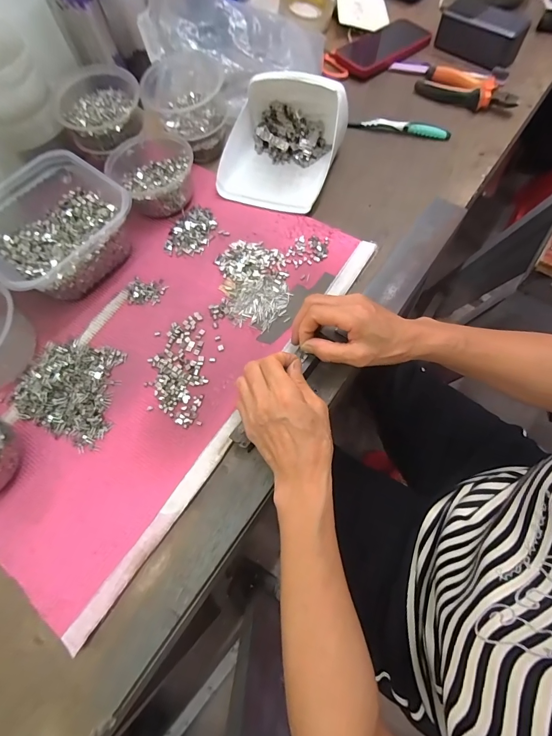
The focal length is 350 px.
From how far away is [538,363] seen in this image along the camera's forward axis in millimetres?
339

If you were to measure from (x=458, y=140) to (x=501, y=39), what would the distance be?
7.62 inches

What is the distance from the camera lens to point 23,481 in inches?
14.51

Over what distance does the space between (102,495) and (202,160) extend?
495mm

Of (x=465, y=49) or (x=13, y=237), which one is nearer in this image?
(x=13, y=237)

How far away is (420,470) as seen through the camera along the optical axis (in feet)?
1.807

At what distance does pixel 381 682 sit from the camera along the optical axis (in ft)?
1.361

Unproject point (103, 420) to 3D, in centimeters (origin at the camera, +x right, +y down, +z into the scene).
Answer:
(-19.0, 5.8, 38.4)

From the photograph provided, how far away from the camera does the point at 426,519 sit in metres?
0.416

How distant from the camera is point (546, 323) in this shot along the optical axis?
1.795ft

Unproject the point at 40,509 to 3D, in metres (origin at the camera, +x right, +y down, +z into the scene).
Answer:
(-0.239, 0.144, 0.355)

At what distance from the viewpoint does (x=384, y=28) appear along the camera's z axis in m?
0.643

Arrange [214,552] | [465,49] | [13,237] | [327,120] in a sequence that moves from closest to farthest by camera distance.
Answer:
[214,552] < [13,237] < [327,120] < [465,49]

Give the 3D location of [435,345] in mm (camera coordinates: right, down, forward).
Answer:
(156, -23, 344)

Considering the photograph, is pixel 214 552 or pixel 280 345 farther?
pixel 280 345

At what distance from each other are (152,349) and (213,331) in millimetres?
76

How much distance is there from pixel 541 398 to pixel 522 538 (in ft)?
0.506

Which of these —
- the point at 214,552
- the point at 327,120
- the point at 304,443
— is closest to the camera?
the point at 304,443

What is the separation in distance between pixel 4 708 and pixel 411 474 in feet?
1.739

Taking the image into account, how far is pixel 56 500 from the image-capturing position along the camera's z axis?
35.9 centimetres

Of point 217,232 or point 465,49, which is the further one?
point 465,49

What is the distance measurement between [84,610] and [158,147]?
0.561 metres

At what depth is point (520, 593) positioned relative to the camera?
235 millimetres
